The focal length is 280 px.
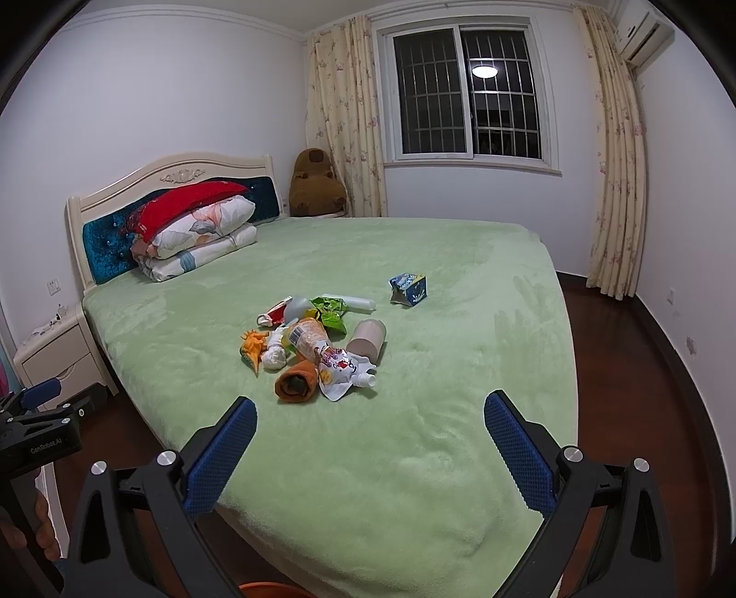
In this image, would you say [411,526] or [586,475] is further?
[411,526]

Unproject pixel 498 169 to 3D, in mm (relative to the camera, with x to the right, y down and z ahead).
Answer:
(1024, -1191, 1868)

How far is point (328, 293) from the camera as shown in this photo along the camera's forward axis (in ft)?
2.236

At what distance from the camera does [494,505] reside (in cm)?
19.7

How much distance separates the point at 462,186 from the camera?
207.3 centimetres

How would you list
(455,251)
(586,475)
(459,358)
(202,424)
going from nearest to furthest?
(586,475) → (202,424) → (459,358) → (455,251)

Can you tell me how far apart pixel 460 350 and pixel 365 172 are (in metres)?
2.292

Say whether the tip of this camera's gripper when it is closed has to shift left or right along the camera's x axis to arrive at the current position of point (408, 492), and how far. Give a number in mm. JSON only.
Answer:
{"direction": "right", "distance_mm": 34}

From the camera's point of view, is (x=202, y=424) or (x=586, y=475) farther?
(x=202, y=424)

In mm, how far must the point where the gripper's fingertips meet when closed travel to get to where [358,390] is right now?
229

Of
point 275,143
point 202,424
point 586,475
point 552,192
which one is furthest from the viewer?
point 275,143

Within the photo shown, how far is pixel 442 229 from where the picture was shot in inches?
52.00

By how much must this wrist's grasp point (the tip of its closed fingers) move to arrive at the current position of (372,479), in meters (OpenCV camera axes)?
(0.001, 0.114, 0.107)

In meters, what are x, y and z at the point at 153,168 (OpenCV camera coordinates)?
(-1.429, -0.996, 1.252)

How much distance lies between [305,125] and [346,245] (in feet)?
6.896

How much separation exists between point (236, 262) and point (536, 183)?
214.1cm

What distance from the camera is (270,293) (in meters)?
0.724

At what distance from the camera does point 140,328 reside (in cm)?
58.6

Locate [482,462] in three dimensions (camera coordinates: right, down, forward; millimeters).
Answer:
(111, 143, 240)

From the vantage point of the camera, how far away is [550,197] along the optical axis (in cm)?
173.1

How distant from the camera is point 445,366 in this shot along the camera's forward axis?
1.252 feet

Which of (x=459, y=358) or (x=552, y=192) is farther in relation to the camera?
(x=552, y=192)

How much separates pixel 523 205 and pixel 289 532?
2.383 m

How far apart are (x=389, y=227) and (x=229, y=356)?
1.204m

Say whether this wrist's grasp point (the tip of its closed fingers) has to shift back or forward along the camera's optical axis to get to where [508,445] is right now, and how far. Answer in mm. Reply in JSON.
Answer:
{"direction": "back", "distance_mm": 43}

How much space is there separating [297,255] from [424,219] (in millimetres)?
911

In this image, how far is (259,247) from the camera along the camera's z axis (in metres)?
1.388
